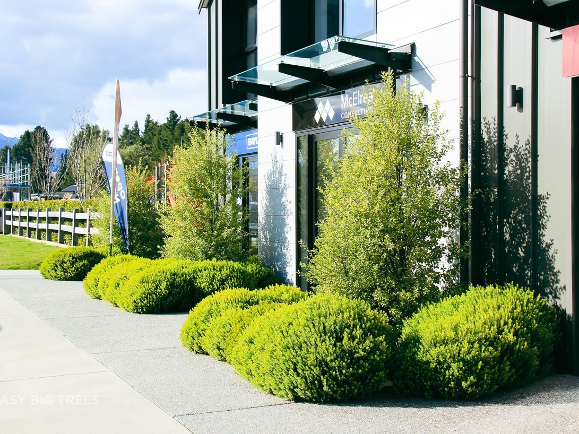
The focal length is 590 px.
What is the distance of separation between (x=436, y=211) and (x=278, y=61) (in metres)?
3.86

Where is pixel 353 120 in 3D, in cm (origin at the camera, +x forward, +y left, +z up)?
(811, -87, 132)

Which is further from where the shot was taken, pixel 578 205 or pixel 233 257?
pixel 233 257

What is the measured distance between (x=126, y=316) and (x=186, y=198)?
334cm

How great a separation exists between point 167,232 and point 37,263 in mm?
6760

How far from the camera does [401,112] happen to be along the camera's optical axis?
6715 mm

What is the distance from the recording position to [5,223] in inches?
1254

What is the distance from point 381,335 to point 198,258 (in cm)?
675

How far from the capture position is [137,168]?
1609 cm

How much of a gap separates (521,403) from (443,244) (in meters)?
2.50

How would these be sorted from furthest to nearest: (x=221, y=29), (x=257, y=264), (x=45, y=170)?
(x=45, y=170)
(x=221, y=29)
(x=257, y=264)

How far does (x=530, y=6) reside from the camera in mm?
5980

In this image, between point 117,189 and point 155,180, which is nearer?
point 117,189

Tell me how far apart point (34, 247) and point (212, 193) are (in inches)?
505

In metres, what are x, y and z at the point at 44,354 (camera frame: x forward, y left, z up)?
(6.49, 2.70, -1.52)

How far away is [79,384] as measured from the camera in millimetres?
5373

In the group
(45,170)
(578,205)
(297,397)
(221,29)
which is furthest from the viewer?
(45,170)

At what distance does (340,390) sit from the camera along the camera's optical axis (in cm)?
484

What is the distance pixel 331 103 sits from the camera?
9585mm

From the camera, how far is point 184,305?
961 cm

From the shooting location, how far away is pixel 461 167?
23.0 feet

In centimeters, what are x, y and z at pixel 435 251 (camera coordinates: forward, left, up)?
(670, -166, -39)

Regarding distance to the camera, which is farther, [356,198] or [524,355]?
[356,198]
